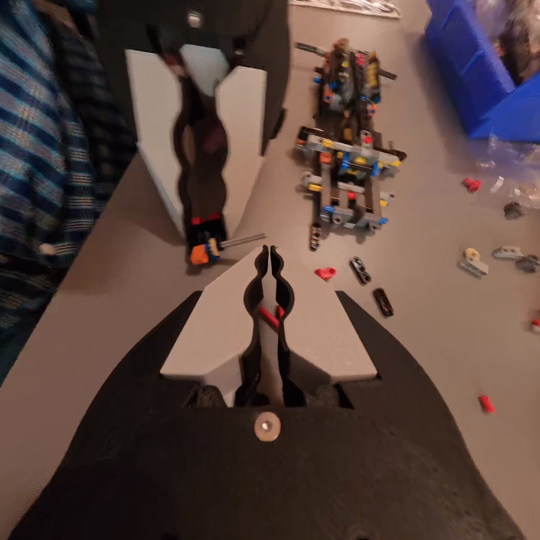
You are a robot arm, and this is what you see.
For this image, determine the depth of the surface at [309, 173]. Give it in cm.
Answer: The depth of the surface at [309, 173] is 19.1 centimetres.
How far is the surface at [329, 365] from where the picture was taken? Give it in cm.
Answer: The surface at [329, 365] is at a depth of 6.7 centimetres.
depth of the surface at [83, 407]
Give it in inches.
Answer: The surface at [83, 407] lies at roughly 5.1 inches from the camera.
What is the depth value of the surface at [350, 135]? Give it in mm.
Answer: The surface at [350, 135] sits 211 millimetres from the camera.
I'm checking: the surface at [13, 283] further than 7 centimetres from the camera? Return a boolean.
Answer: True
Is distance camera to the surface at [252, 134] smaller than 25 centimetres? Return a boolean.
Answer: True
